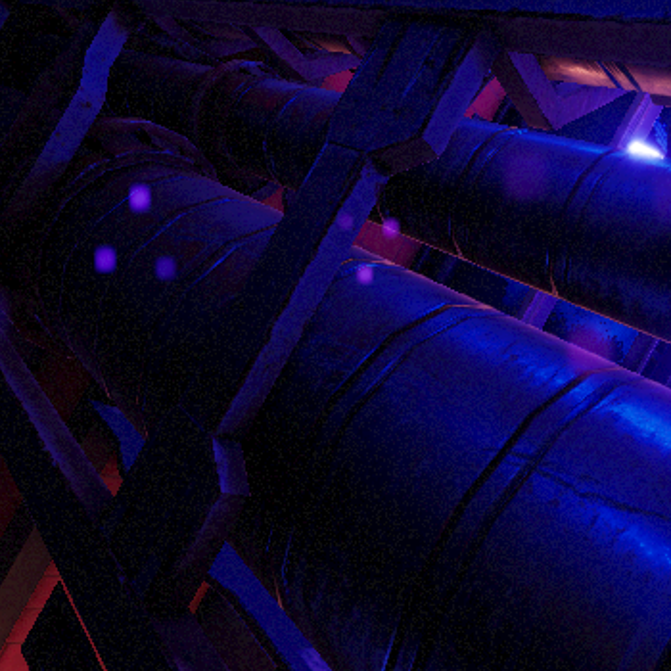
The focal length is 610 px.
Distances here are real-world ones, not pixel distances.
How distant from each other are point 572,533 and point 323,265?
3.02 feet

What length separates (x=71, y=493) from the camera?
2.16 meters

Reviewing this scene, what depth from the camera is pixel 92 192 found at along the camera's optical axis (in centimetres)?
336

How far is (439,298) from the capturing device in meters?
2.30

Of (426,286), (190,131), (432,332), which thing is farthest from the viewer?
(190,131)

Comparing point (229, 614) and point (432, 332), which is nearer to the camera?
point (432, 332)

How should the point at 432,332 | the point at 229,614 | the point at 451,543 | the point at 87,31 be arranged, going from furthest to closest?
the point at 229,614
the point at 87,31
the point at 432,332
the point at 451,543

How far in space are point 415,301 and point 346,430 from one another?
1.87 feet

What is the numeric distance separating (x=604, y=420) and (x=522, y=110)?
1.94 meters

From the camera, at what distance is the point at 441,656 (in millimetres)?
1656

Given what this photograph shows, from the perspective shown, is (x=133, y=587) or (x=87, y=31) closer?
(x=133, y=587)

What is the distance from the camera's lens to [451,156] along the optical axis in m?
2.87

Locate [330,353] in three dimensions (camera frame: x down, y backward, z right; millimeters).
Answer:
(46, -2102, -26)

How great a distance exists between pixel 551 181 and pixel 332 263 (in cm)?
121

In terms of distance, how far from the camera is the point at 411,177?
3.00 meters

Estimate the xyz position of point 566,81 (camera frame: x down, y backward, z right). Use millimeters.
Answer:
(-1279, -3032, 1138)

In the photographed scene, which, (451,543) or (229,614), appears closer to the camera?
(451,543)

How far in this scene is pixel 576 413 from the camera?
1782 millimetres

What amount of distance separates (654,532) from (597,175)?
1471 mm

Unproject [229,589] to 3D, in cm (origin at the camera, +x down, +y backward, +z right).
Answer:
(207, -547, -93)

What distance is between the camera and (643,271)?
2.36 meters

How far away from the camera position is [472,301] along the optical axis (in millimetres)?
2425

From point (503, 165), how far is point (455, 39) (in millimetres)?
1016
